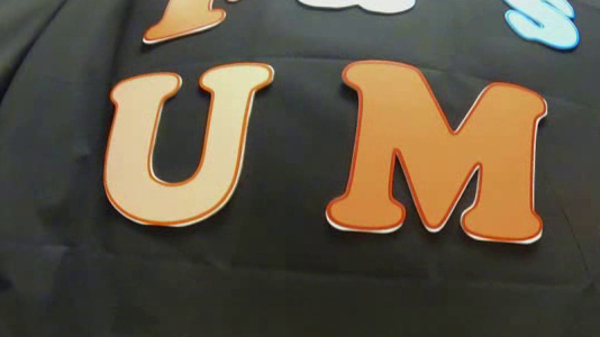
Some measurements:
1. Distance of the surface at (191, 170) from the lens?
24.6 in.
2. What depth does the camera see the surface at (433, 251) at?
21.6 in.
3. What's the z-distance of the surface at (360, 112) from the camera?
24.3 in.
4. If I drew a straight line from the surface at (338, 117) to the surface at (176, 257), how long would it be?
15.4 in.
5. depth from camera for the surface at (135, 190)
24.6 in.
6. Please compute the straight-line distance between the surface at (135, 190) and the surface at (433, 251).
21.5 in.
